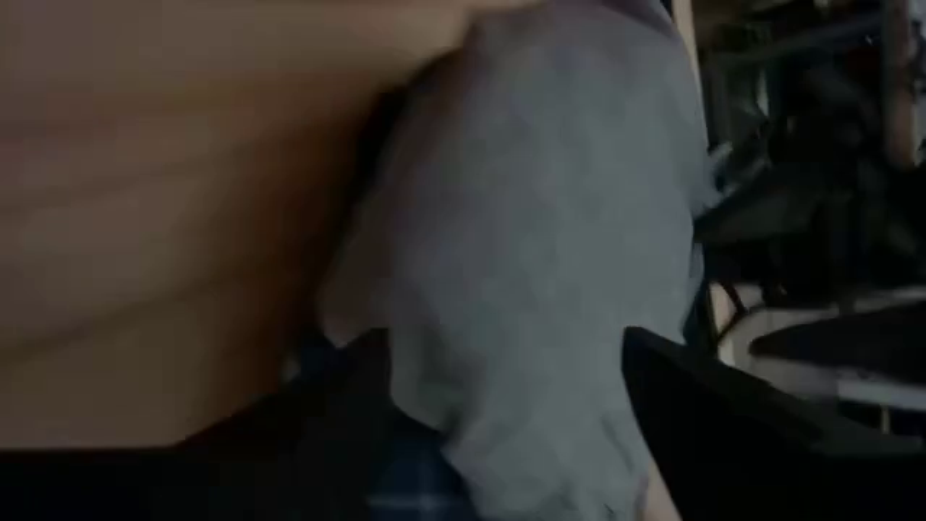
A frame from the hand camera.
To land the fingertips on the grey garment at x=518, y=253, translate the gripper 0.4 cm to the right, 1.3 cm up and 2.9 cm forward.
